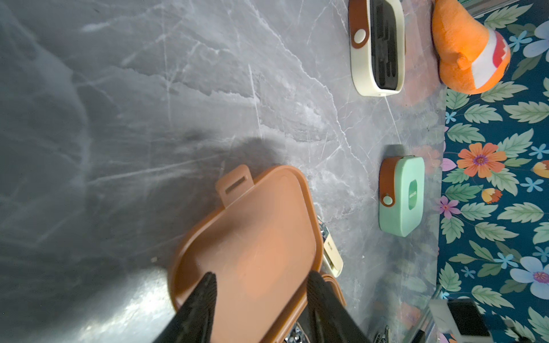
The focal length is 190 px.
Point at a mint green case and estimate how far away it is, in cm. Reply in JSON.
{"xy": [399, 217], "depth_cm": 26.4}
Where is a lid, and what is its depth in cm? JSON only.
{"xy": [256, 242], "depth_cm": 13.1}
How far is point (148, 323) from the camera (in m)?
0.104
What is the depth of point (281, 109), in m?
0.155
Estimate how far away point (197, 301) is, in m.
0.073
